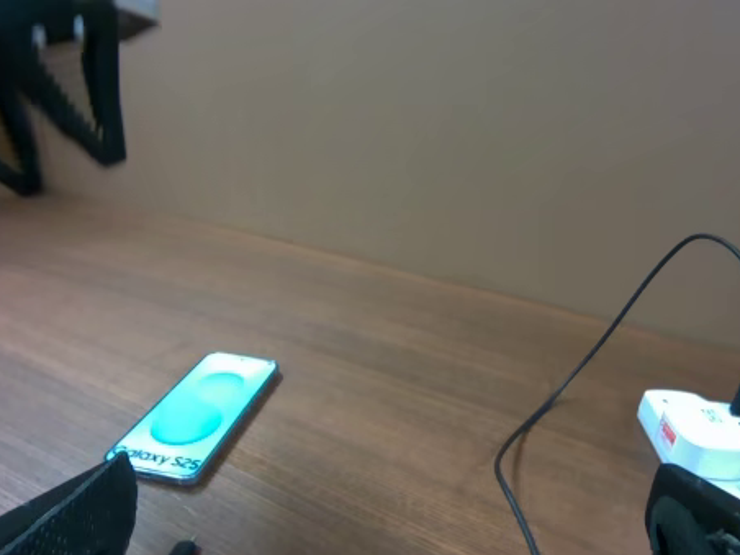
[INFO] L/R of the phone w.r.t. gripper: left
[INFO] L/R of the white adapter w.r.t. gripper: right
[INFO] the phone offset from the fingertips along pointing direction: 0.218 metres
